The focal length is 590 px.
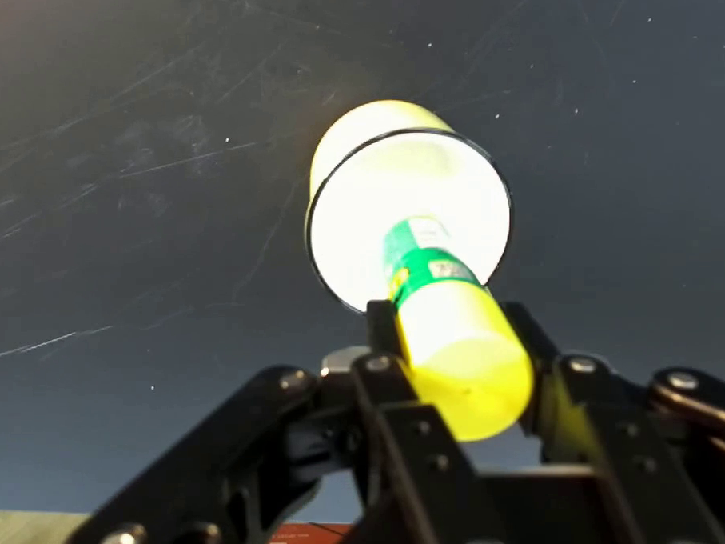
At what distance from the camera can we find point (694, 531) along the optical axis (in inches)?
2.92

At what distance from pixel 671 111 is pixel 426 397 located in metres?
0.291

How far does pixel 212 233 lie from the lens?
352 millimetres

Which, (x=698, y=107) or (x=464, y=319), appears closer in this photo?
(x=464, y=319)

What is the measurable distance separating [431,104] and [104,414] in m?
0.303

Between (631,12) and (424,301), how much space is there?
0.256 metres

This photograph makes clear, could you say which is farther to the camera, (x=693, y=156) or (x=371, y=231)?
(x=693, y=156)

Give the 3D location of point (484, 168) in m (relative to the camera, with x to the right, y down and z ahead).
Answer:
(0.053, -0.045, 0.256)

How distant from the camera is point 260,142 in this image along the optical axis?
0.329 metres

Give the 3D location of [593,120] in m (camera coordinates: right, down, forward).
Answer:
(0.133, -0.088, 0.344)

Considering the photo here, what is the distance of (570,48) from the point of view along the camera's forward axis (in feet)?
1.064

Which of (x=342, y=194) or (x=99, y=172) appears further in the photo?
(x=99, y=172)

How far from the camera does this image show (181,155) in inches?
12.91

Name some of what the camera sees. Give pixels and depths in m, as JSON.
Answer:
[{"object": "glue stick", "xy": [466, 352], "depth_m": 0.137}]

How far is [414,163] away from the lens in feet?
0.829

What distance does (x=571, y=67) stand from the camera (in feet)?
1.079

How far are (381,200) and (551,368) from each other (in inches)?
5.56

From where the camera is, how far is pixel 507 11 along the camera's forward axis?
31.2cm
